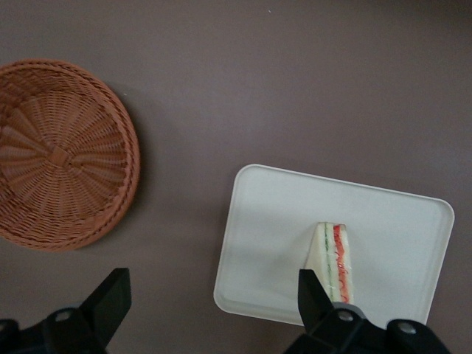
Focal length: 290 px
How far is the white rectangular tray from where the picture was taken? 19.3 inches.
